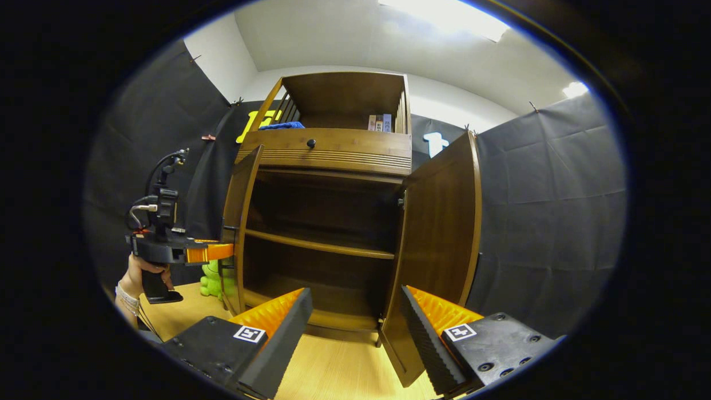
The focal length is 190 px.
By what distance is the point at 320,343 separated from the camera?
1.344 ft

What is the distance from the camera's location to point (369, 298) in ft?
2.220

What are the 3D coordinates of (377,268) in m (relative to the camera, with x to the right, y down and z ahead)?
(0.105, 0.363, 0.795)

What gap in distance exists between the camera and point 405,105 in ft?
1.809

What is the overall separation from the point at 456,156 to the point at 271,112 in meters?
1.253

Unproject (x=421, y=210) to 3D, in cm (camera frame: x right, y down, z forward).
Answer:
(12.9, 2.2, 33.8)

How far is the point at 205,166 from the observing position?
0.876 m

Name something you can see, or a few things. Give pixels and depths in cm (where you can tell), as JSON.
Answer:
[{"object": "small knob", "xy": [311, 142], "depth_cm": 48.2}, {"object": "wooden floor", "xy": [336, 373]}, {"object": "shelf", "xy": [318, 245], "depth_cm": 48.2}, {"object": "shoe cabinet", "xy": [330, 225], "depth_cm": 79.7}]

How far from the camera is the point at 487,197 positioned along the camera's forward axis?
3.108 ft

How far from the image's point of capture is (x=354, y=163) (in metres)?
0.480

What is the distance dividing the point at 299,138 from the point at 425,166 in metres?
0.378

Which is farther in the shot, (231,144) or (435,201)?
(231,144)

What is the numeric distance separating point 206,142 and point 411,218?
1.329m

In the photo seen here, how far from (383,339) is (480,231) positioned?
0.420m

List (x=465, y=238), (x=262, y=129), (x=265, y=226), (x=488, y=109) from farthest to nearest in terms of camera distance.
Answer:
1. (x=488, y=109)
2. (x=265, y=226)
3. (x=262, y=129)
4. (x=465, y=238)

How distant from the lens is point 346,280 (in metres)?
0.773

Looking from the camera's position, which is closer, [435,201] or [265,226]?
[435,201]

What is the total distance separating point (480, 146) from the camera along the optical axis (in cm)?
108.7
